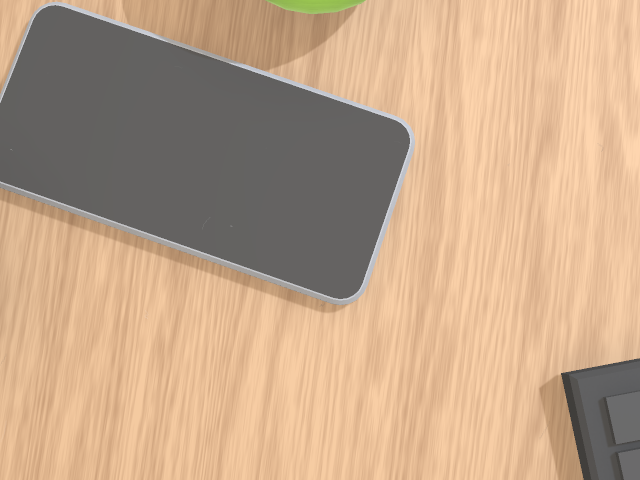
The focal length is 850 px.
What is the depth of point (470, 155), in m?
0.320
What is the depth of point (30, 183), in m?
0.310
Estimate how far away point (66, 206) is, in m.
0.310
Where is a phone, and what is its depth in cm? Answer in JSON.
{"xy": [200, 152], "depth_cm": 31.1}
